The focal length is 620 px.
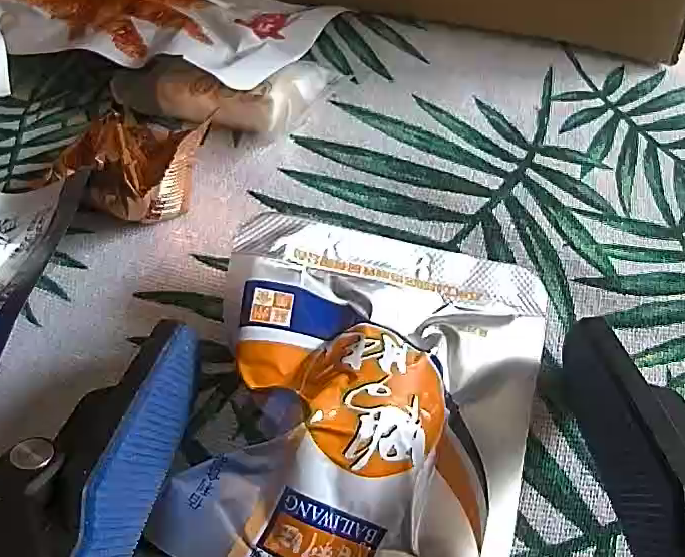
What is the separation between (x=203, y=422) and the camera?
12.0 cm

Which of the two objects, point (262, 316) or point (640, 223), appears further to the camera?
point (640, 223)

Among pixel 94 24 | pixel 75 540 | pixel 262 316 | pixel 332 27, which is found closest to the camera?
pixel 75 540

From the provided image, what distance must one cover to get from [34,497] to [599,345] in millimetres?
91

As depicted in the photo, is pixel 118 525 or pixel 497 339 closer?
pixel 118 525

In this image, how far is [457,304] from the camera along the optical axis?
0.398 ft

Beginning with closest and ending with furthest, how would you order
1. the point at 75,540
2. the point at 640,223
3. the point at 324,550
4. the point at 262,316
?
the point at 75,540
the point at 324,550
the point at 262,316
the point at 640,223

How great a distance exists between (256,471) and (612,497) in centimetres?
5.9

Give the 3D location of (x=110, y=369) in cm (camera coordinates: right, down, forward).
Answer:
(-5.0, 2.1, 12.7)

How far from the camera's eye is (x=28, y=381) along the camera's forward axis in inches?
4.91

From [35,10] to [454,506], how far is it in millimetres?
214

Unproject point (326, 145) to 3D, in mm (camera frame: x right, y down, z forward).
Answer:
(-4, -36, 166)

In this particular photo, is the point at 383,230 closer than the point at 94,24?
Yes

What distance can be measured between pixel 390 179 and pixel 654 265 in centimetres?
7.0

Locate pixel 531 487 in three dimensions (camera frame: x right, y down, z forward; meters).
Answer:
(0.034, 0.040, 0.107)

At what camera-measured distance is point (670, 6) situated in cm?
16.0

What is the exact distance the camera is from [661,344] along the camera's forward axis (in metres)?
0.122

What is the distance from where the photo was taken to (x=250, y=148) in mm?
167

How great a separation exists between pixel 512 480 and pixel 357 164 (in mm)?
91

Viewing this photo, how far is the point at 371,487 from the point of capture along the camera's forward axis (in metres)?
0.099

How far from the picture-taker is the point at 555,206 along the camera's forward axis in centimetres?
14.7

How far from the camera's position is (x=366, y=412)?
104 millimetres

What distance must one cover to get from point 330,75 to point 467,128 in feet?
0.156
